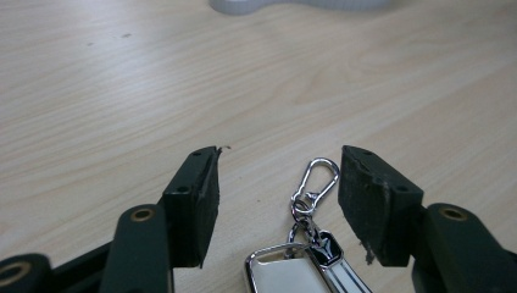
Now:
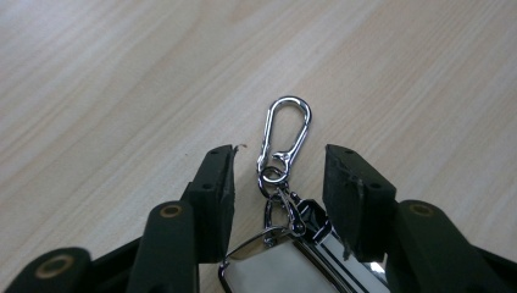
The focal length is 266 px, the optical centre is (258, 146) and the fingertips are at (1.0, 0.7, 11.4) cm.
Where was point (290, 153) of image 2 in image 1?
[318, 195]
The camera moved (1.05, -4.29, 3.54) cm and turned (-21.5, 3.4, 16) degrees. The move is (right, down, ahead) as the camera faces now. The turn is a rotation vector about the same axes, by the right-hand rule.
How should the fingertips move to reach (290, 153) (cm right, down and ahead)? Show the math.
Match in image 1: (318, 195)
Lens distortion: small
Without the rotation = (318, 195) rotated by (21.5, -3.4, -16) degrees = (299, 79)
Disparity in y = 79 - 153 = -74 px
Pixels from centre = 79 - 146 = -67 px
Depth = (focal length * move down - pixels from centre * move ahead) / disparity = (266 * (-4.29) - (-67) * 3.54) / (-74) = (-1141.14 - (-237.18)) / (-74) = -903.96 / (-74) = 12.2 cm
Right of the camera = (x - centre x) * depth / focal length = (290 - 258) * 12.2 / 266 = 1.5 cm
Down from the camera = (y - centre y) * depth / focal length = (153 - 146) * 12.2 / 266 = 0.3 cm
Offset = (right, down, depth) - fingertips = (1.5, 0.3, 12.2) - (1.0, 0.7, 11.4) = (0.5, -0.4, 0.8) cm
Would closing now pinch that exact spot? maybe
